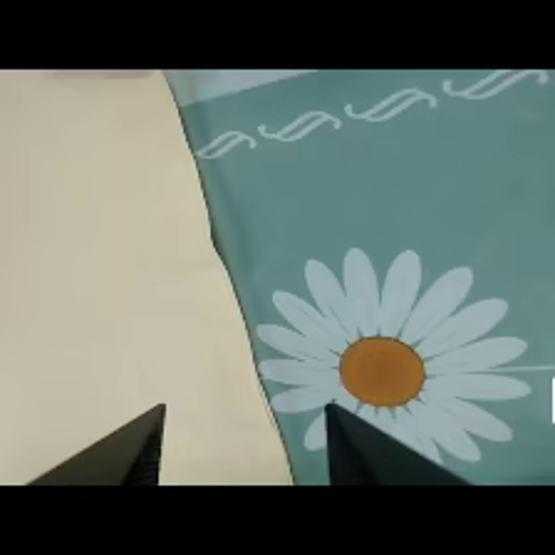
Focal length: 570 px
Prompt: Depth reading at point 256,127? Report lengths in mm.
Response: 234mm

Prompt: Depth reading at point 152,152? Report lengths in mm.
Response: 254mm

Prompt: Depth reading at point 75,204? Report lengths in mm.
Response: 279mm

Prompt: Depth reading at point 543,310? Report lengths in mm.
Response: 228mm

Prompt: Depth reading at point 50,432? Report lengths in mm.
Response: 358mm

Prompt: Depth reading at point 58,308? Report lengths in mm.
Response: 313mm

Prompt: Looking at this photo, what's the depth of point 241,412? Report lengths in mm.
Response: 302mm

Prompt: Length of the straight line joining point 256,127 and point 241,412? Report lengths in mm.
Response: 147mm

